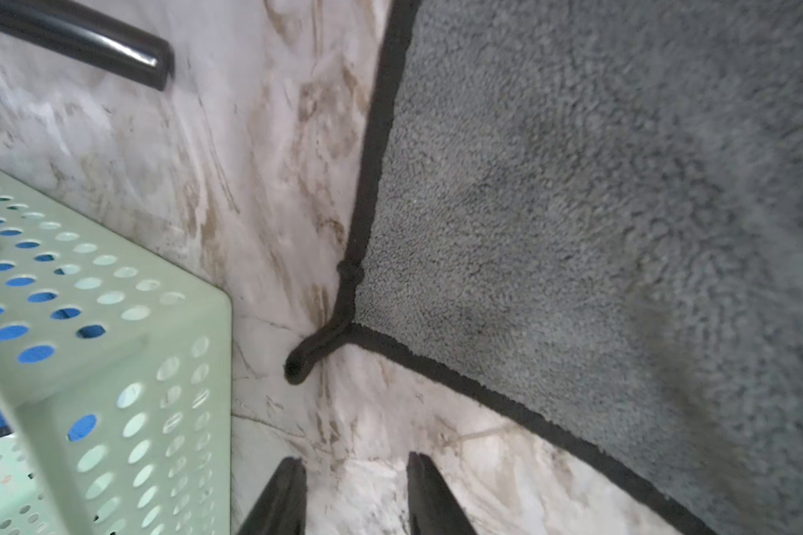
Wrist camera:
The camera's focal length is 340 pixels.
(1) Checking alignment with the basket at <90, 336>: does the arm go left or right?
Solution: Hmm, left.
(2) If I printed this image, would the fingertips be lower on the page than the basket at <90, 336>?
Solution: Yes.
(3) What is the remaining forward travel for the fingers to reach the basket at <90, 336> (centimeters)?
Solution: Something like 3.0 cm.
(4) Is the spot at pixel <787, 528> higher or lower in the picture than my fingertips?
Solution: In the picture, the spot at pixel <787, 528> appears lower than the fingertips.
